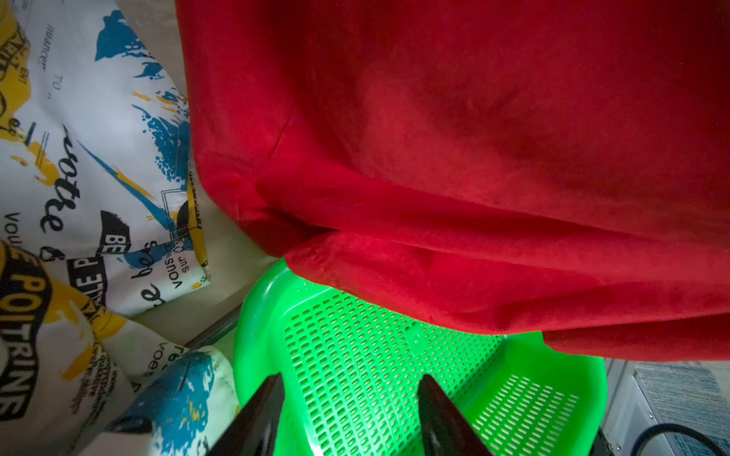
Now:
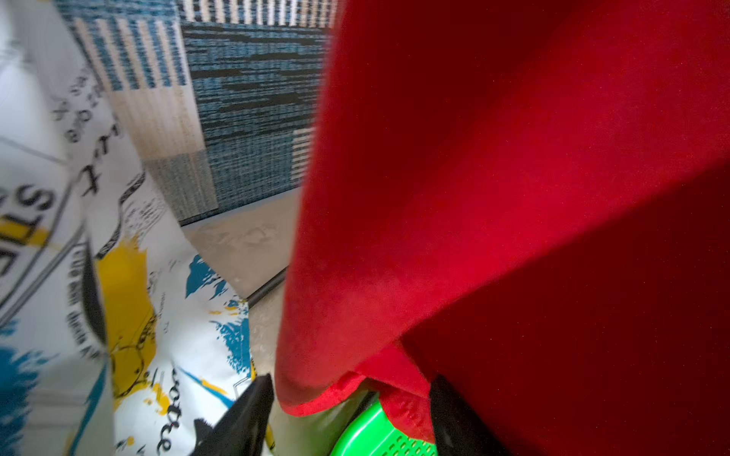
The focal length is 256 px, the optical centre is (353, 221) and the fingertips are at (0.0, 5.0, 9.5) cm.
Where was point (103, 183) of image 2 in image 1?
out of view
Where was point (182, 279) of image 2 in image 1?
[90, 31]
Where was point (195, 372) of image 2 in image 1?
[106, 158]
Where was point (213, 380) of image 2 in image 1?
[133, 177]
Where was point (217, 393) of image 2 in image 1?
[138, 194]
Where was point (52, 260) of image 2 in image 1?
out of view
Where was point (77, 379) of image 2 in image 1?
out of view
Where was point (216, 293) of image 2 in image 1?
[146, 73]
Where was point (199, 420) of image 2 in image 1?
[109, 214]
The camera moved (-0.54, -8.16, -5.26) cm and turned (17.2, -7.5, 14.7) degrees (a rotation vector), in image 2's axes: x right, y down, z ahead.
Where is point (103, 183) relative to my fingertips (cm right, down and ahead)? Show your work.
Match in image 1: out of view, so can't triangulate
Depth by eye ≈ 15.9 cm
Right of the camera ≈ -15.5 cm
Down from the camera ≈ -2.2 cm
Offset = (right, down, depth) − fingertips = (-15.5, -2.2, 15.9) − (0.0, 5.0, 9.5) = (-15.5, -7.2, 6.4) cm
Between the fingers? no
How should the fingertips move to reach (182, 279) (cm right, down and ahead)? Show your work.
Match in image 1: (90, 31)
Lens distortion: small, but non-square pixels can throw off triangulation
Depth by eye ≈ 26.6 cm
Right of the camera ≈ -17.7 cm
Down from the camera ≈ 5.7 cm
Offset = (right, down, depth) − fingertips = (-17.7, 5.7, 26.6) − (0.0, 5.0, 9.5) = (-17.7, 0.7, 17.1) cm
Between the fingers? no
